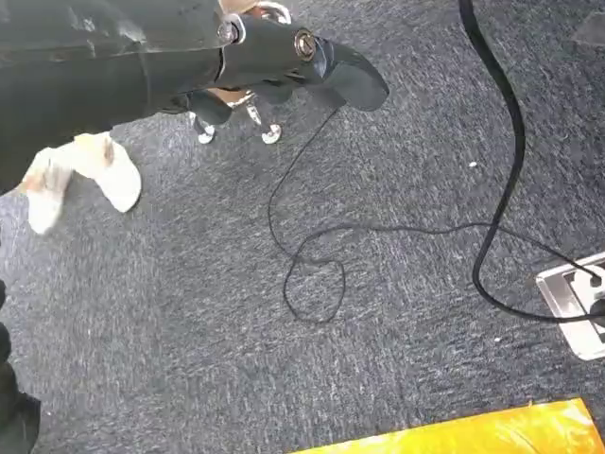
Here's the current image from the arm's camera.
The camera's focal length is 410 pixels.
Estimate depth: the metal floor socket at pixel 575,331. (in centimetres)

50.6cm from the camera.

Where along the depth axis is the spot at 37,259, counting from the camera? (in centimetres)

It's about 108.7cm away.

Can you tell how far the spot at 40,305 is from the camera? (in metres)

That's 1.008m.

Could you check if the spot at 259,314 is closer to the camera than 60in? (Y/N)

Y

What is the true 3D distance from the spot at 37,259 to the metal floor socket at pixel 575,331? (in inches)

About 48.1in.

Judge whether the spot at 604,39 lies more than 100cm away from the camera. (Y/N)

N

